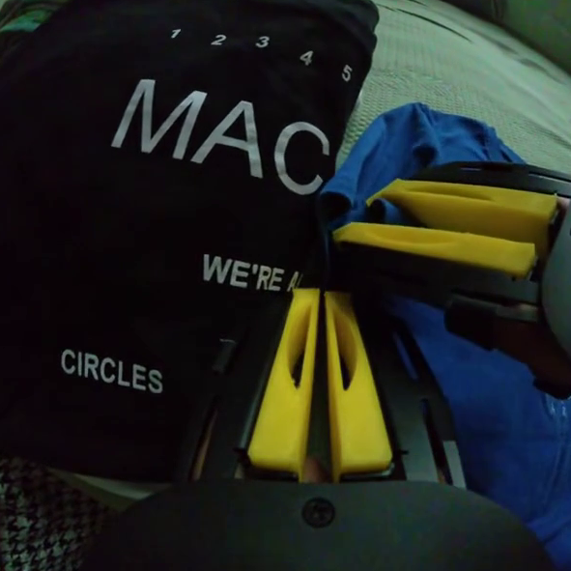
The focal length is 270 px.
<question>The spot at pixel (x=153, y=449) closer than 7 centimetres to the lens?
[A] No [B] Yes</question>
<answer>A</answer>
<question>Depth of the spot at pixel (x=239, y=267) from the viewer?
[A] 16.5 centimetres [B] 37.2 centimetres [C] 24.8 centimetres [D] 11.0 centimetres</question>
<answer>A</answer>
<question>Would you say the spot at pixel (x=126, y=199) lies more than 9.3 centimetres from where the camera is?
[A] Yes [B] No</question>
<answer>A</answer>
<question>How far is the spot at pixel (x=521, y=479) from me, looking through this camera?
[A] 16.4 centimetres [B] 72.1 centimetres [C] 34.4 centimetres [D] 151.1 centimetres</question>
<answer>A</answer>
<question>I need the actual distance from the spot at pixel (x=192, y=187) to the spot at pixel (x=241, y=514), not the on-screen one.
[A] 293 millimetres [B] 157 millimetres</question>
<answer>B</answer>
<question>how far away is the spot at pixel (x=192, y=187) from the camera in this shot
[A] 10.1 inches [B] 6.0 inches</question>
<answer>B</answer>
